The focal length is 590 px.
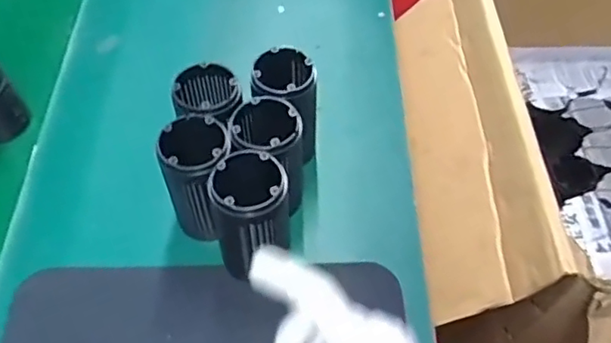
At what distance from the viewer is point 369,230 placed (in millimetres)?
493

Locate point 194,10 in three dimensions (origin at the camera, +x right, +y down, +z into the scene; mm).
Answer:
(-126, -183, 671)

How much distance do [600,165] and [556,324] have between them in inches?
10.05

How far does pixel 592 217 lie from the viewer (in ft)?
2.083

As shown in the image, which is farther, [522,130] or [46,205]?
[46,205]

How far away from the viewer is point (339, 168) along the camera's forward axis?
535 millimetres

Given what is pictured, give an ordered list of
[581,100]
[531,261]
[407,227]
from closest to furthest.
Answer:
1. [531,261]
2. [407,227]
3. [581,100]

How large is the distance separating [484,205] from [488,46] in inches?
5.87

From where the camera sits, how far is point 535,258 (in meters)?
0.428

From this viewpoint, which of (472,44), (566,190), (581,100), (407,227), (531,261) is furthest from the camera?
(581,100)

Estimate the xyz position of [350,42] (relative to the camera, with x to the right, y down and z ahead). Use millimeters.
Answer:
(48, -138, 630)

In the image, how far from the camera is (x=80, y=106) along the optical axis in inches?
23.06

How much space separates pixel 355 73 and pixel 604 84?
36.0 cm

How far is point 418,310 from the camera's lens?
17.92 inches

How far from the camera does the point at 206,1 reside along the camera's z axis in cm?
67.8

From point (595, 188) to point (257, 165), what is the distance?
43.2 centimetres

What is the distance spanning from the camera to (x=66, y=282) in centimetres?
44.3

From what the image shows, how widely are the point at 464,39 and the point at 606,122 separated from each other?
0.826 ft

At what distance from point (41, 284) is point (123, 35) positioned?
30.7 centimetres

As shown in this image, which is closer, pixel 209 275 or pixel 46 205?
pixel 209 275

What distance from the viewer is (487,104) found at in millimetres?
523

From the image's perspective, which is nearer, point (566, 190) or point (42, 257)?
point (42, 257)

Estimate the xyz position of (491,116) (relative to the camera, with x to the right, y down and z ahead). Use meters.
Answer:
(0.163, -0.048, 0.514)
